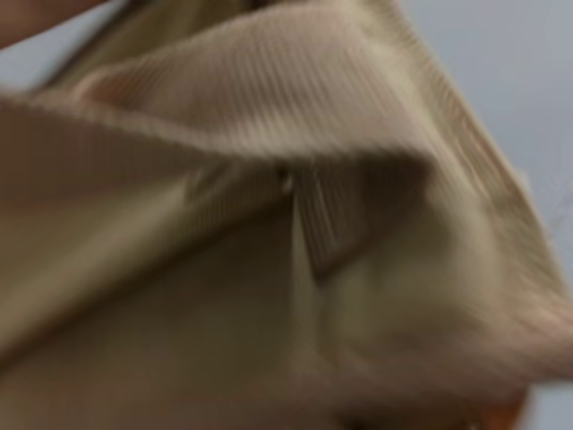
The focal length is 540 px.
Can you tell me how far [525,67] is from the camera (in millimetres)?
480

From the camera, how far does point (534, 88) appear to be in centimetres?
47.1

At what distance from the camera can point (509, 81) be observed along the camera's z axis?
0.49 m

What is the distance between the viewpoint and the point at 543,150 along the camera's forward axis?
0.46 metres

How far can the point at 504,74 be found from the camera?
489mm

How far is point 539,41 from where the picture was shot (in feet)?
1.57

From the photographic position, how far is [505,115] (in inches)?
19.06

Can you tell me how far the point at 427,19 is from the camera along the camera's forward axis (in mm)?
535

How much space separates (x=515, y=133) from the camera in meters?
0.48
